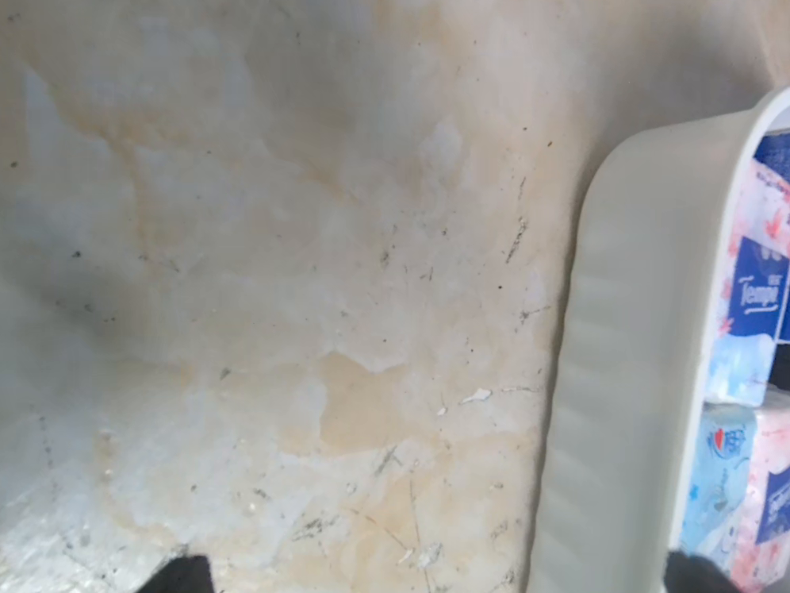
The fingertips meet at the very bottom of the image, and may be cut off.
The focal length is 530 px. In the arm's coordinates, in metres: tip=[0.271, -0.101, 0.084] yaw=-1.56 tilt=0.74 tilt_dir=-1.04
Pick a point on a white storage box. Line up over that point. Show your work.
White storage box: pixel (644, 283)
Going straight down, the gripper lands at: (294, 444)
Offset right in the picture ≈ 0.095 m
Offset up in the picture ≈ 0.040 m
Picture right, in the arm's axes = (cos(yaw), sin(yaw)) = (cos(-1.56), sin(-1.56)) = (0.011, -1.000)
Picture up, in the arm's axes = (-sin(yaw), cos(yaw)) = (1.000, 0.011)
Move = offset right × picture right + offset up × picture up = 0.095 × (0.011, -1.000) + 0.040 × (1.000, 0.011) = (0.041, -0.095) m
Target = tip + move = (0.271, -0.101) + (0.041, -0.095) = (0.312, -0.196) m
Length of the move = √(0.041² + (-0.095)²) = 0.103 m
Lined up before moving (within 0.02 m)? 0.103 ≥ 0.02, so no
